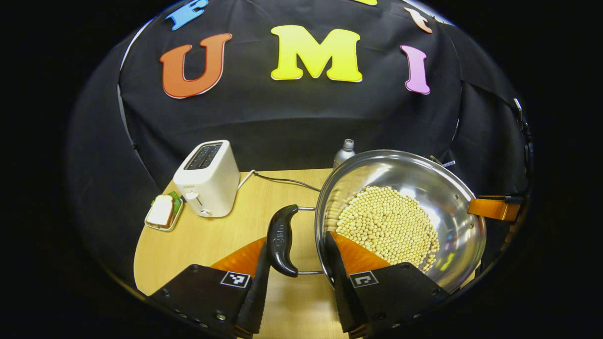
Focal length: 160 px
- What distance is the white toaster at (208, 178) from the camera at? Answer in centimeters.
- 29.8 cm
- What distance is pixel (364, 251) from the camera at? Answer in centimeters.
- 10.1 cm
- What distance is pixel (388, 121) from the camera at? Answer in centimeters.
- 58.9 cm
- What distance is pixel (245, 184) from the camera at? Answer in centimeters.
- 48.3 cm
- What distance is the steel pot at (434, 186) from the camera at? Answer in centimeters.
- 19.6 cm
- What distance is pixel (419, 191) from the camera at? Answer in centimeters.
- 21.1 cm
